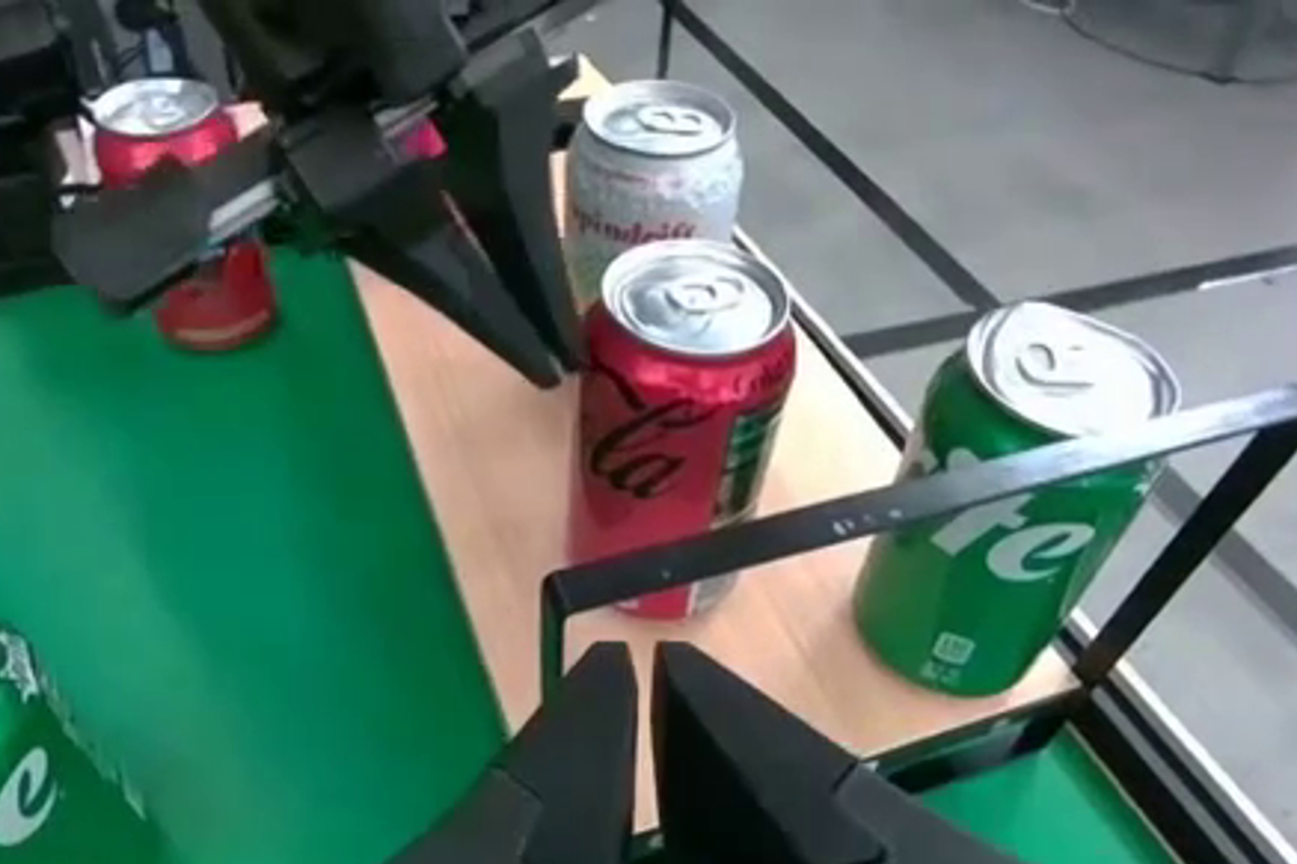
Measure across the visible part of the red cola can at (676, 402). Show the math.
True size: about 5.7 cm
Edge pixels: (579, 395), (777, 410)
Size in pixels = sqrt((777 - 579)^2 + (410 - 395)^2) = 199 px
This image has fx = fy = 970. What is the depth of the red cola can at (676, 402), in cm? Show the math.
Depth = focal length * true size / size in pixels = 970 * 5.7 / 199 = 27.8 cm
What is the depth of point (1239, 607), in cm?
144.6
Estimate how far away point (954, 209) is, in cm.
218.1
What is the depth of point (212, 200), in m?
0.219
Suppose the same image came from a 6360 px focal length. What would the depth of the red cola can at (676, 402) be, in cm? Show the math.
Depth = focal length * true size / size in pixels = 6360 * 5.7 / 199 = 182.2 cm
